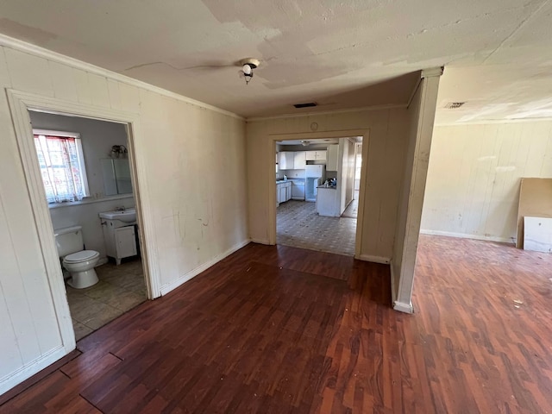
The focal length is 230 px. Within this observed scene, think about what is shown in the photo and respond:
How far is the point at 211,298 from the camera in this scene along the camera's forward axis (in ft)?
8.55

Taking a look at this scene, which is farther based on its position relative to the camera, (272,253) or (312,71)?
(272,253)

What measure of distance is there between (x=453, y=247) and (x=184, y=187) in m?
4.67

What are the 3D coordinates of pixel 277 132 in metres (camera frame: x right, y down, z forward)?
(0.02, -1.26, 3.82)

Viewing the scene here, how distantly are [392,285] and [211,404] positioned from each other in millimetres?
2278

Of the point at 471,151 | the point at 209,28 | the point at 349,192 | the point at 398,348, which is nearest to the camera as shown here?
the point at 209,28

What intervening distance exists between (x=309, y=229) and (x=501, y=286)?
3.20 m

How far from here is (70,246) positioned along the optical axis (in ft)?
10.1

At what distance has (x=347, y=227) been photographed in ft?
17.8

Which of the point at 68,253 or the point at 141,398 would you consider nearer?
the point at 141,398

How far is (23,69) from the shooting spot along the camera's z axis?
151 cm

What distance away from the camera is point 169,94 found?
2506mm

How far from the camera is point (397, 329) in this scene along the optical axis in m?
2.13

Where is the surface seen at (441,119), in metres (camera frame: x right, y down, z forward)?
(2.94, -1.56, 4.04)

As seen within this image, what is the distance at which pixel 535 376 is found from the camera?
1.65m

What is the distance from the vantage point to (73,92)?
1776 mm

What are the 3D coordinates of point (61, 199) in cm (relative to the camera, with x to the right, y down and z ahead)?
(-296, -10, 313)

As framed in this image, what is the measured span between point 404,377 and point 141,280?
3009mm

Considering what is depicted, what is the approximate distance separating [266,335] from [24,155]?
2.29 meters

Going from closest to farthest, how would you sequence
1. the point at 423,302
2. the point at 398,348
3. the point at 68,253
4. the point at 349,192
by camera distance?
the point at 398,348 < the point at 423,302 < the point at 68,253 < the point at 349,192

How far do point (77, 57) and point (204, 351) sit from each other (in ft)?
8.14

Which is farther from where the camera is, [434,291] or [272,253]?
[272,253]

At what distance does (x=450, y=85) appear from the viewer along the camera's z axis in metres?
2.34
